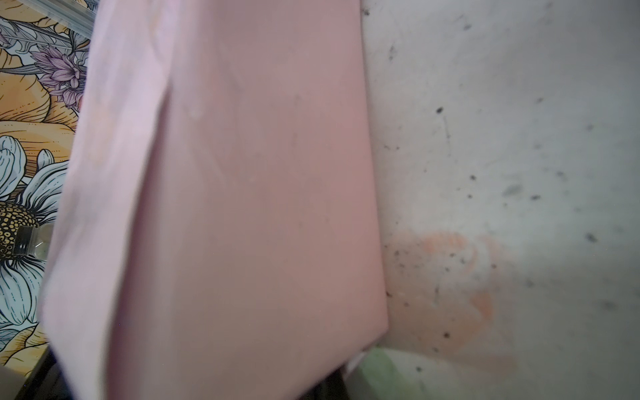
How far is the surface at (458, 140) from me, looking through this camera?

Depth: 0.076 m.

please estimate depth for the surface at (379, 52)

0.099 m, roughly.

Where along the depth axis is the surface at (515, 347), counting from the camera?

Estimated at 0.060 m.

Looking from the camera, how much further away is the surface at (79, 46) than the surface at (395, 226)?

By about 0.439 m.

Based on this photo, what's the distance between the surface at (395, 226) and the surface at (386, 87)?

Approximately 0.055 m.

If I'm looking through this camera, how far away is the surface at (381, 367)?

Around 0.081 m.

